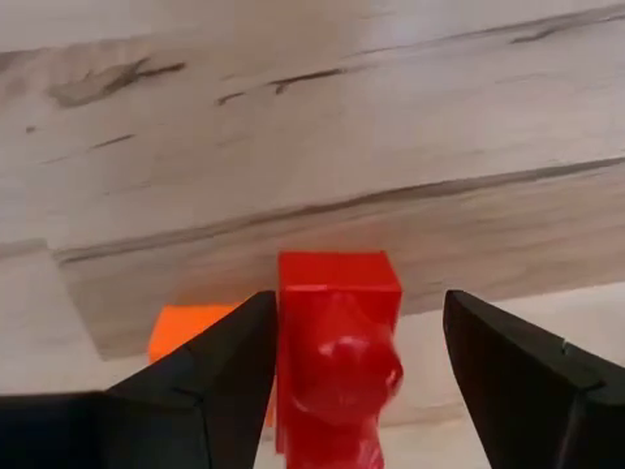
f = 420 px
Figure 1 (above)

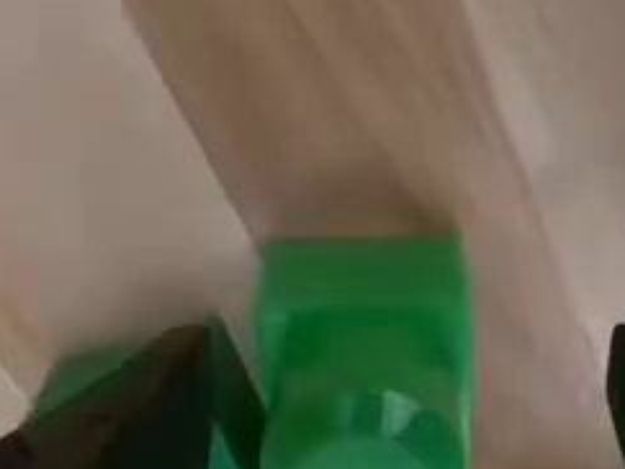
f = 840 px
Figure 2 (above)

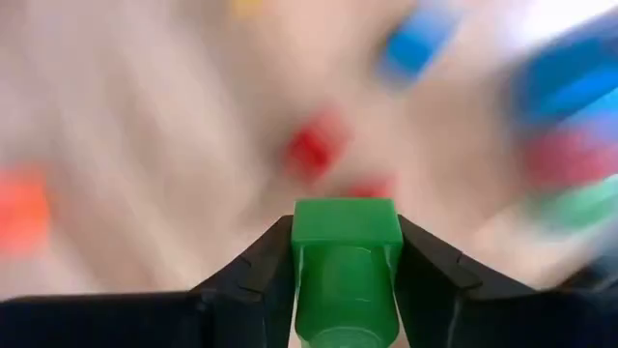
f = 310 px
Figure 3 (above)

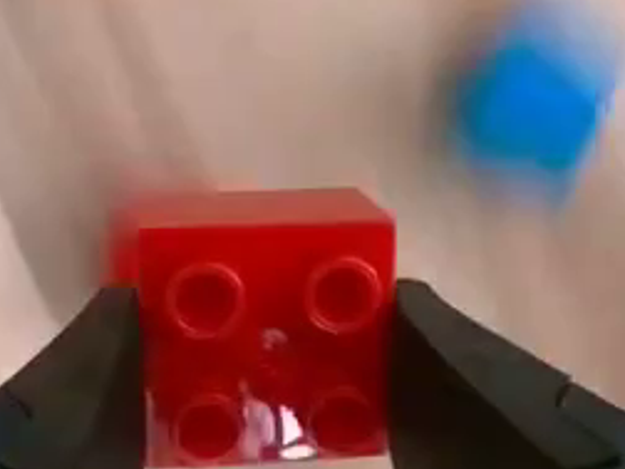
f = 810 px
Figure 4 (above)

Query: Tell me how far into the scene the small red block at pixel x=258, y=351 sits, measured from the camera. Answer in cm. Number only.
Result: 9.9
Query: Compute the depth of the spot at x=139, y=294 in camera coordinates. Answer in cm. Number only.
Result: 9.5
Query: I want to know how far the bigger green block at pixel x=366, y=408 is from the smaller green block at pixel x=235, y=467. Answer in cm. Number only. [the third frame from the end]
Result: 4.2
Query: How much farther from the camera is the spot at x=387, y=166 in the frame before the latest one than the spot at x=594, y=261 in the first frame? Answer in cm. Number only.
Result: 11.2
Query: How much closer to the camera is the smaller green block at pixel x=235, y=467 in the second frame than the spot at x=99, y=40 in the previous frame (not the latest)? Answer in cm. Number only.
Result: 5.9
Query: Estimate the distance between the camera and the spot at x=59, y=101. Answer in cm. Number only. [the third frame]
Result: 19.7
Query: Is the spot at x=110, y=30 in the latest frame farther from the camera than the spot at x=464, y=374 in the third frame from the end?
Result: Yes
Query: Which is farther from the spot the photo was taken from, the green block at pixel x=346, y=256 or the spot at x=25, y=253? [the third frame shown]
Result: spot at x=25, y=253
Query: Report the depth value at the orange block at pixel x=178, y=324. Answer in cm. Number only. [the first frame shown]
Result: 11.9
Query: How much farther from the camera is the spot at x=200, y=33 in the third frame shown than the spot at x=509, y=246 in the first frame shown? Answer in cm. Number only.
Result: 8.6
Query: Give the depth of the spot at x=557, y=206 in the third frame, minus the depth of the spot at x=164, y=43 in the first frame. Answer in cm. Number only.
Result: 18.1
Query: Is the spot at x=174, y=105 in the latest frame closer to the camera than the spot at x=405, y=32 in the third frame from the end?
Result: No
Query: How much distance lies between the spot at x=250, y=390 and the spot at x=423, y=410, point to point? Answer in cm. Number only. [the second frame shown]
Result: 4.6
